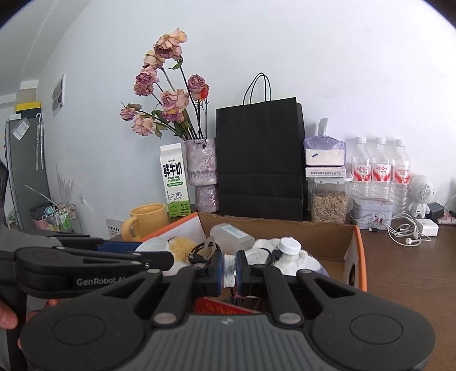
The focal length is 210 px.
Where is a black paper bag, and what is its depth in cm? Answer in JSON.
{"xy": [260, 148], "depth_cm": 55.2}
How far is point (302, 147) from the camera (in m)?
0.500
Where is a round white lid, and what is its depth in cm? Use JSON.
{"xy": [288, 245], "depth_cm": 25.3}
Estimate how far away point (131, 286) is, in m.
0.075
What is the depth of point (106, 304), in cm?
5.6
